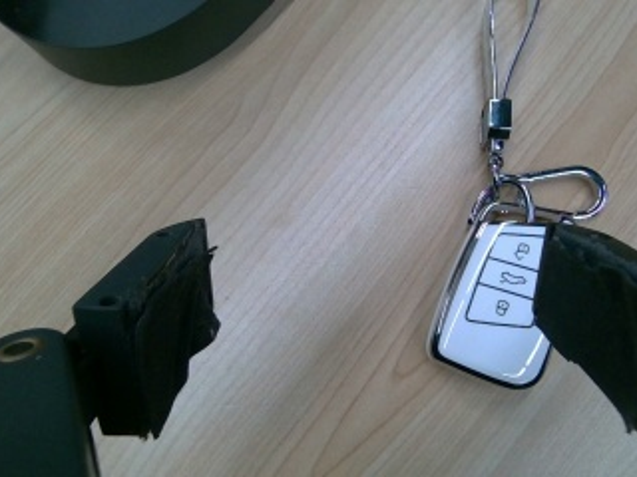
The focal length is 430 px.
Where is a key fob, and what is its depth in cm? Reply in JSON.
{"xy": [490, 342], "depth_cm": 15.1}
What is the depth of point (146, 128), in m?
0.205
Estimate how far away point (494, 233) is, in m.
0.159
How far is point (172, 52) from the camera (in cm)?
19.4
